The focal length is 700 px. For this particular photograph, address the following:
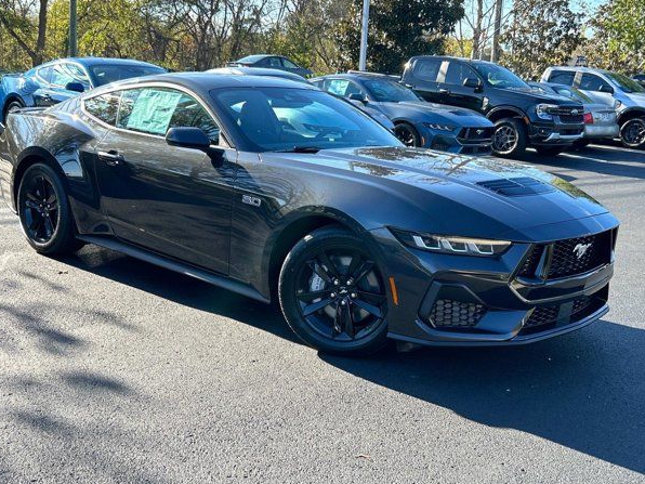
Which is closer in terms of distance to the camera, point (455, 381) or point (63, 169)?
point (455, 381)

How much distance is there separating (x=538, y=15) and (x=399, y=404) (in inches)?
1181

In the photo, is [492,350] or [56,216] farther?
[56,216]

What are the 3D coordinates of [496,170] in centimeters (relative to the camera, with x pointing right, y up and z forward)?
(107, 44, 432)

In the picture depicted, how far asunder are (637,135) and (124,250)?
14.7m

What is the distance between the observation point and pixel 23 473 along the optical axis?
109 inches

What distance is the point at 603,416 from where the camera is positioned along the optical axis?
3.45 m

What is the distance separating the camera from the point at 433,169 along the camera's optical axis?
4.17 meters

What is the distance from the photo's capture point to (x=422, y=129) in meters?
11.0

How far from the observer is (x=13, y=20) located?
25715mm

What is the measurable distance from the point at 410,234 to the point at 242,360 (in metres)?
1.19

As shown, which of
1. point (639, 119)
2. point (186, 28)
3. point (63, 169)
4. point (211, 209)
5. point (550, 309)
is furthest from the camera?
point (186, 28)

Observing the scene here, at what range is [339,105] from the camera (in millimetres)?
5316

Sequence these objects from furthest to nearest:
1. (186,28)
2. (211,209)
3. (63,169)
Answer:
1. (186,28)
2. (63,169)
3. (211,209)

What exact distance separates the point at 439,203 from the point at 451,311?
0.56 meters

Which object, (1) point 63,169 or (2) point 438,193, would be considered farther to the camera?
(1) point 63,169

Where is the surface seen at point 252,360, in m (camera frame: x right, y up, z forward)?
(-0.39, -0.66, 3.93)

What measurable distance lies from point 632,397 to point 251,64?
2220 centimetres

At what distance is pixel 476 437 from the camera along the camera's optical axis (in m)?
3.20

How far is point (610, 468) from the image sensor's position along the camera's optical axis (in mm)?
2995

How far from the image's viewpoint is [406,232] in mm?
3573

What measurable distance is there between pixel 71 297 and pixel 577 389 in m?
3.28

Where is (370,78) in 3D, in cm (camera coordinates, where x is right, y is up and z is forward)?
(87, 297, 1275)
